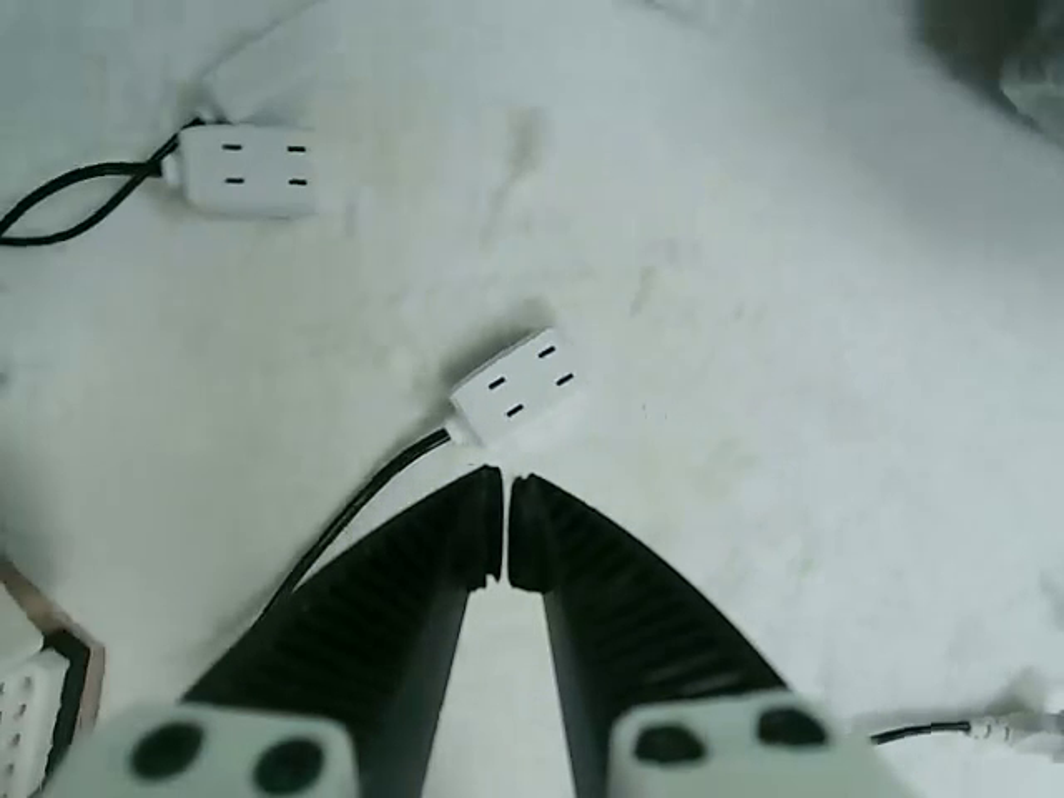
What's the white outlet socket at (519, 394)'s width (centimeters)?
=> about 2.7cm
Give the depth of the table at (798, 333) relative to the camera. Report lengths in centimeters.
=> about 29.3cm
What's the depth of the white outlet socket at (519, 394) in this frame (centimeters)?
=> about 28.4cm
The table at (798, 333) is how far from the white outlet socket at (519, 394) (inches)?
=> about 4.4in
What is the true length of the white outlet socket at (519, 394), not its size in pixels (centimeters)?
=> about 4.8cm
